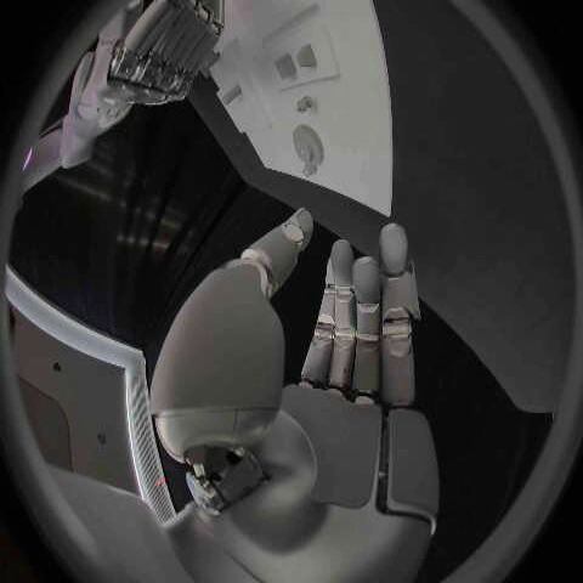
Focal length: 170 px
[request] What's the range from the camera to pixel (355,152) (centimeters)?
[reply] 17.5
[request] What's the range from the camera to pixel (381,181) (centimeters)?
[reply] 17.7
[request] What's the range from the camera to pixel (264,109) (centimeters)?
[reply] 22.6
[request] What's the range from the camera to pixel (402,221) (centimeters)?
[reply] 20.7
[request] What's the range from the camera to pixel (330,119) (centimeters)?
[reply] 15.9
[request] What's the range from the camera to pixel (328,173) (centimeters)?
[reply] 25.1
